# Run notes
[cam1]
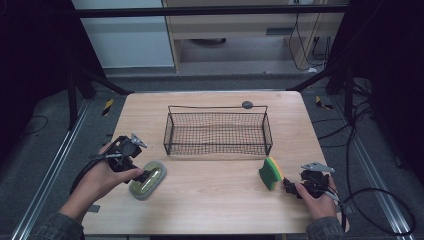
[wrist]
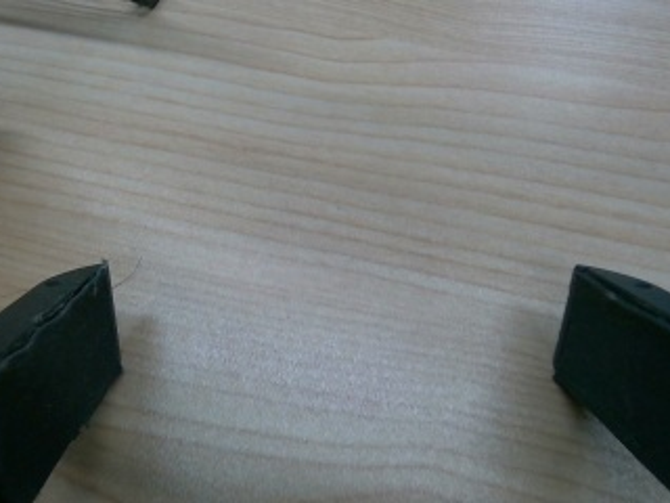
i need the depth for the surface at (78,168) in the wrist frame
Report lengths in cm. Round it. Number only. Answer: 11
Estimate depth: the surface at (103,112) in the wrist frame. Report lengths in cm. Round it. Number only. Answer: 12
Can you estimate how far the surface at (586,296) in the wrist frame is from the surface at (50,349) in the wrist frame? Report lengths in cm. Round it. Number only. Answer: 8
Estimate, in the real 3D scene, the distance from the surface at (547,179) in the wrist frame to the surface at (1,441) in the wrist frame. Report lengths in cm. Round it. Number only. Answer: 12
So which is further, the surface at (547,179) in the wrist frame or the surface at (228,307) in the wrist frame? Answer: surface at (547,179) in the wrist frame
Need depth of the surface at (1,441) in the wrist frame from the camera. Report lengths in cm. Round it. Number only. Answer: 5
